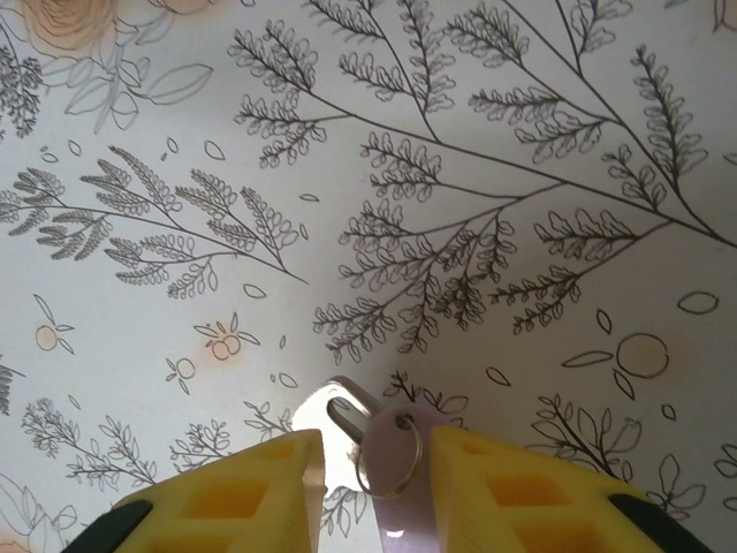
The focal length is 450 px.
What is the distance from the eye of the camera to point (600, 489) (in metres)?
0.064

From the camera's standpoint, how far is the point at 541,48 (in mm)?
89

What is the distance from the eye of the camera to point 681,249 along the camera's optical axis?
0.274 ft

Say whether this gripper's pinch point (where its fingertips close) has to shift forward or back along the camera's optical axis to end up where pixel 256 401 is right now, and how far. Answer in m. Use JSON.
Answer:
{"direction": "forward", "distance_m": 0.021}

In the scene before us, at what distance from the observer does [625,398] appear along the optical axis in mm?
88

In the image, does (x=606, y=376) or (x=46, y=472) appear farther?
(x=46, y=472)

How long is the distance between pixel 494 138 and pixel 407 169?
1.9cm

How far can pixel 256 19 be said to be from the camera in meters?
0.107

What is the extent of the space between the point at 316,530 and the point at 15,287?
0.403 feet

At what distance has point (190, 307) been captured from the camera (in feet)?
0.389

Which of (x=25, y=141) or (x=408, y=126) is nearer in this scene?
(x=408, y=126)

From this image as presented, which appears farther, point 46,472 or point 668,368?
point 46,472

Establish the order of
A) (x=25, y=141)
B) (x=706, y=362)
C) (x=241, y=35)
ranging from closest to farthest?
(x=706, y=362), (x=241, y=35), (x=25, y=141)

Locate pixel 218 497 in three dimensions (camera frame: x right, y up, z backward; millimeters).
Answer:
(-25, -35, -72)

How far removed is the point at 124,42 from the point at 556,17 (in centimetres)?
10.9

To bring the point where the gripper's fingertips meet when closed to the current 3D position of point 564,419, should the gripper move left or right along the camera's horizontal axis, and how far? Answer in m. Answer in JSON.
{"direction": "right", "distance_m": 0.038}

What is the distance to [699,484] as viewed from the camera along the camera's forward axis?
0.085 m

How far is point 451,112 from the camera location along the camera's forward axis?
0.095m

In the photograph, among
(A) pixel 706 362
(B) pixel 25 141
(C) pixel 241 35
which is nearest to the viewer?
(A) pixel 706 362

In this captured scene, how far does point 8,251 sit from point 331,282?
0.359 ft

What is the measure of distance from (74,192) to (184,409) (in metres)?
0.070

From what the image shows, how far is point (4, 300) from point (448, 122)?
146 millimetres

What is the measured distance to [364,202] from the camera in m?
0.102

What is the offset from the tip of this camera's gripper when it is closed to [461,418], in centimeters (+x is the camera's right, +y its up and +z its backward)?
(1.8, 0.4, -0.5)

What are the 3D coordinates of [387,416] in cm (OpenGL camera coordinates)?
(0.4, -3.2, -10.1)

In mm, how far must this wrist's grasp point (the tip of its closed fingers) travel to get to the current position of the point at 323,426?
20

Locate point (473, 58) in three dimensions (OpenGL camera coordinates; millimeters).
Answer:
(21, 45, -93)
